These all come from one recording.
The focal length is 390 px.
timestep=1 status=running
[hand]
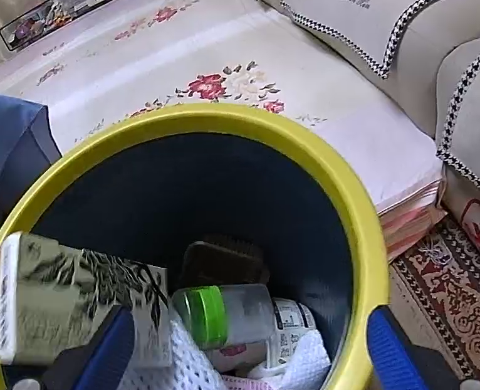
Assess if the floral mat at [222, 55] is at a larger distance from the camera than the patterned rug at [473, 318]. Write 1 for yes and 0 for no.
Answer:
1
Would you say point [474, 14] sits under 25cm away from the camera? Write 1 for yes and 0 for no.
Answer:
0
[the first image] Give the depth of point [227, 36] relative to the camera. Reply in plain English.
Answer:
126.2cm.
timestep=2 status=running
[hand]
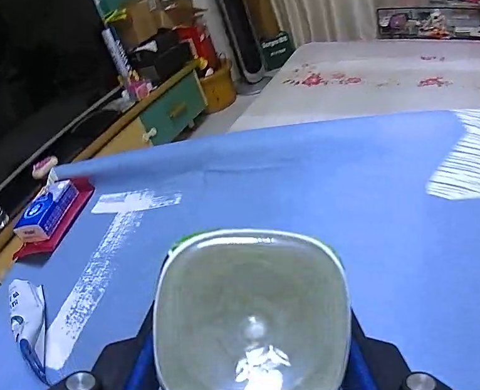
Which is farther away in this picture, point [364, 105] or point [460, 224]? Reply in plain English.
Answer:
Point [364, 105] is deeper.
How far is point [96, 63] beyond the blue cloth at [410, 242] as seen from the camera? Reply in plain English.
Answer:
157.7cm.
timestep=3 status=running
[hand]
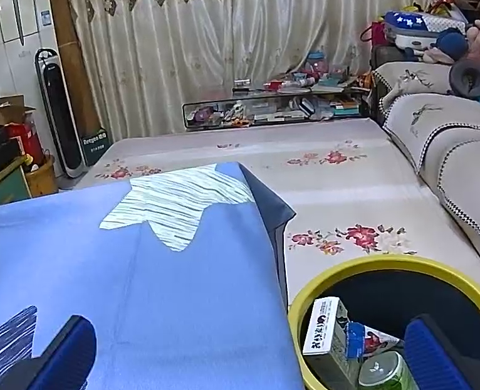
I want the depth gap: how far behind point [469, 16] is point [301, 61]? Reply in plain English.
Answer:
Estimated 73.3cm.
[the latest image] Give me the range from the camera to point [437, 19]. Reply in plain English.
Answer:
Approximately 191.9cm.
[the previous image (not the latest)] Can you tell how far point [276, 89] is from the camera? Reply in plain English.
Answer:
Close to 186.4cm.
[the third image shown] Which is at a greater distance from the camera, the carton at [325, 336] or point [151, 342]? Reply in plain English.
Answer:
That's the carton at [325, 336].
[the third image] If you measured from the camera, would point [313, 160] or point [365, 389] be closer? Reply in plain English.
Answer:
Point [365, 389] is nearer the lens.
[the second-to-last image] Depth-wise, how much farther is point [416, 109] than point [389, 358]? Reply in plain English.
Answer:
About 127.3cm further away.
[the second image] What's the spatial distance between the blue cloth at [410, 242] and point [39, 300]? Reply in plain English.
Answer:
About 30.9cm, straight-line.
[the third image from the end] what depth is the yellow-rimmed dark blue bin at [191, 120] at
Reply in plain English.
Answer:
Maybe 23.8cm.
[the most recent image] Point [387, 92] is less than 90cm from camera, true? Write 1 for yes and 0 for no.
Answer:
0
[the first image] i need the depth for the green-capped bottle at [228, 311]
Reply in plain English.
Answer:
Its depth is about 28.3cm.
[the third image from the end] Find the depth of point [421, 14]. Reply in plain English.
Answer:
63.3cm or so.
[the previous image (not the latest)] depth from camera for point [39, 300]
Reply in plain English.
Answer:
Maybe 30.2cm.
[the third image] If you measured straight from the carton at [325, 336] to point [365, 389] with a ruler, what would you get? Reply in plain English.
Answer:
approx 8.6cm
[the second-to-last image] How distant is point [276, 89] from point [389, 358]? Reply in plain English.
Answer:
That's roughly 187.4cm.
